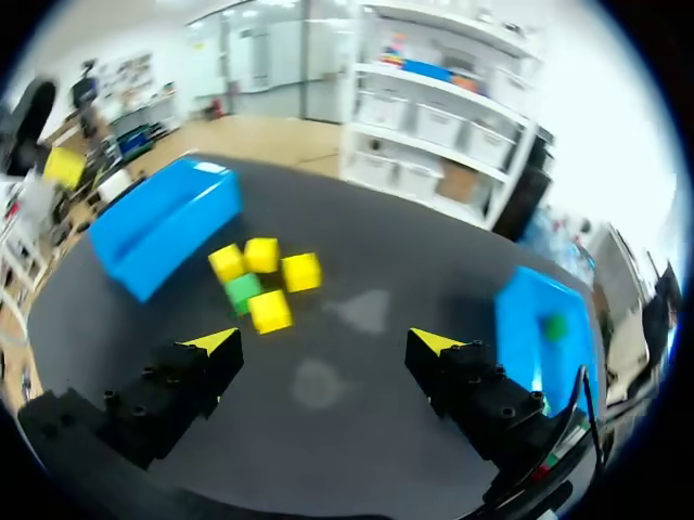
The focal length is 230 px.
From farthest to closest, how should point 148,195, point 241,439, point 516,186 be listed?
point 516,186 > point 148,195 > point 241,439

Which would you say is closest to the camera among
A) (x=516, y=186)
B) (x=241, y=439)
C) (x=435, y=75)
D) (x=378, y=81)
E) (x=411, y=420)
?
(x=241, y=439)

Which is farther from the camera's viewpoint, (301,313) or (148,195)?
(148,195)

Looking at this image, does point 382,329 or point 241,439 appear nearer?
point 241,439

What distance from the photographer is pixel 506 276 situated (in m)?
0.298

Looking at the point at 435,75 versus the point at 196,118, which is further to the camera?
the point at 196,118

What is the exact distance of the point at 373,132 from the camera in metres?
1.266

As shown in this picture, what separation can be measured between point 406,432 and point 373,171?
4.986ft

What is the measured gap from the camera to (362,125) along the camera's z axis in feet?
4.145

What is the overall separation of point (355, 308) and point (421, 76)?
1.369 m

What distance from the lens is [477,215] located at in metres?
1.413

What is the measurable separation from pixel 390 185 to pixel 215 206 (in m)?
1.411

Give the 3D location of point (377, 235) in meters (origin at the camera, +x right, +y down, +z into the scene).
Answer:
(0.066, -0.025, 0.335)

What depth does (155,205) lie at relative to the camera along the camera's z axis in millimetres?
321

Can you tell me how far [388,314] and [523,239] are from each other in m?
1.816

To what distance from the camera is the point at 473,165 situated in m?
1.138

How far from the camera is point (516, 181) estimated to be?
1113mm

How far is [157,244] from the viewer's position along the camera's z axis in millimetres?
214

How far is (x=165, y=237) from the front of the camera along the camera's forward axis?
0.223m

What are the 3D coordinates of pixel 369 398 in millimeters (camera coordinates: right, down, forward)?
(34, 137, 183)

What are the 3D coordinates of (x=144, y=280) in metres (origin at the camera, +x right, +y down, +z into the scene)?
(-0.228, 0.033, 0.207)

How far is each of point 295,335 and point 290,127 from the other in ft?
10.371

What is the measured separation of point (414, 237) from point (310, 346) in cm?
22.6
